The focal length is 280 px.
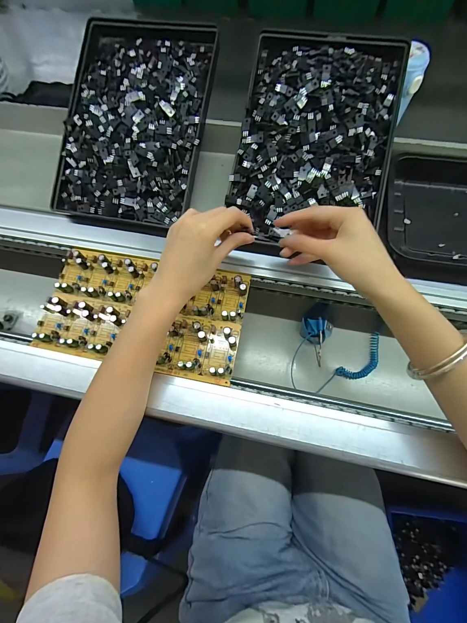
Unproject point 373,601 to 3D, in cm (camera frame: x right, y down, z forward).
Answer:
(19.3, 39.9, 38.1)

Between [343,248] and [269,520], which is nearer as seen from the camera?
[343,248]

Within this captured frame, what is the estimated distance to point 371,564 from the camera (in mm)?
392

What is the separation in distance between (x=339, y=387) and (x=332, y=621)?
0.25 m

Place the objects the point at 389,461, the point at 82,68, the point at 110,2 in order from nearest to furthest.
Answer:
the point at 389,461 → the point at 82,68 → the point at 110,2

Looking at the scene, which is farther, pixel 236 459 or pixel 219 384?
pixel 236 459

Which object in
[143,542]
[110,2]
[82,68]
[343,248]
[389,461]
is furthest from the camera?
[110,2]

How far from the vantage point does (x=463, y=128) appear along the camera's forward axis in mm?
1674

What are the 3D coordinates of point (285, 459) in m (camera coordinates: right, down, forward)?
(0.088, 0.251, 0.469)

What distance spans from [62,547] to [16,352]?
0.733 feet

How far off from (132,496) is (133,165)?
565 mm

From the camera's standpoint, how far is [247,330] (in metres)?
0.46

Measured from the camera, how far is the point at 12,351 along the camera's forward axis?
1.129 ft

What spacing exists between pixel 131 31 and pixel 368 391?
63.7 cm

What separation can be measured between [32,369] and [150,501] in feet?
1.17

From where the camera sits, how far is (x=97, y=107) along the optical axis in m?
0.38

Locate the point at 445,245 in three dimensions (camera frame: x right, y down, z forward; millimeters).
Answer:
(279, -87, 364)

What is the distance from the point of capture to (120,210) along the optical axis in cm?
38.0

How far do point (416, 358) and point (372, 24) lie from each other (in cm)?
253.0

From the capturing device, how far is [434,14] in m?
1.71

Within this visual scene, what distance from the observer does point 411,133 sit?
6.145 feet

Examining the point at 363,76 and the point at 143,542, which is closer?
the point at 363,76

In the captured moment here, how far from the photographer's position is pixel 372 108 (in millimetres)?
353
